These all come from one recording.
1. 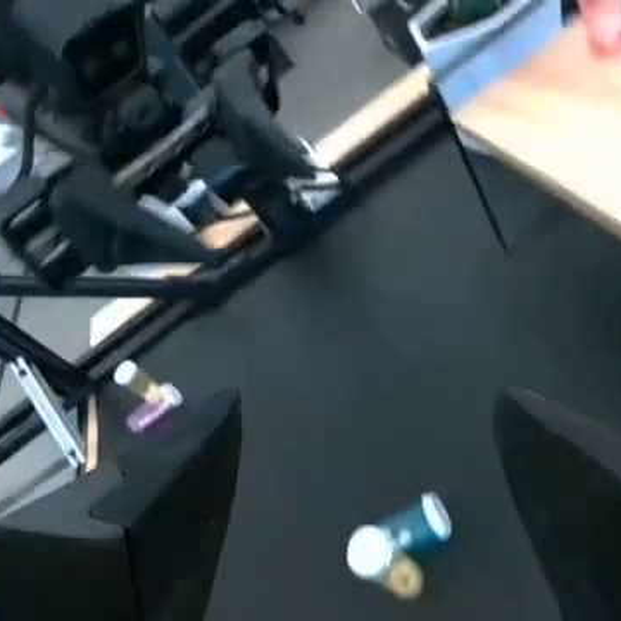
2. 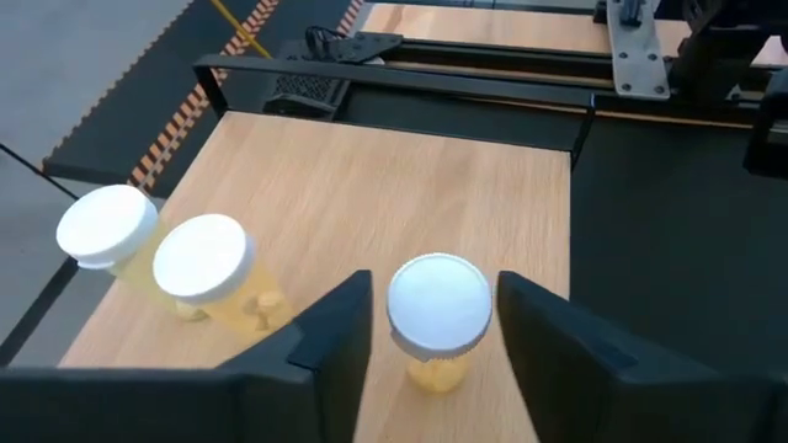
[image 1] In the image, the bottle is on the right.
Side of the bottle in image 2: left.
